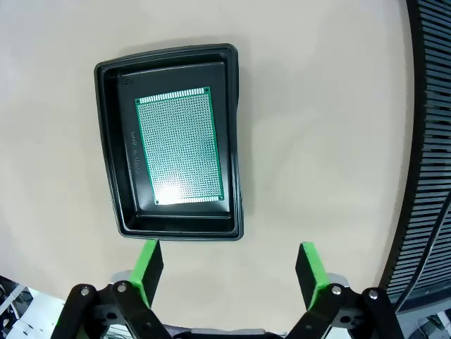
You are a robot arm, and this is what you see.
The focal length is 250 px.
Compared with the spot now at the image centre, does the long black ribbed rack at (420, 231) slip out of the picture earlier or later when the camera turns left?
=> Earlier
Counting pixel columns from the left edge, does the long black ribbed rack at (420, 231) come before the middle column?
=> No
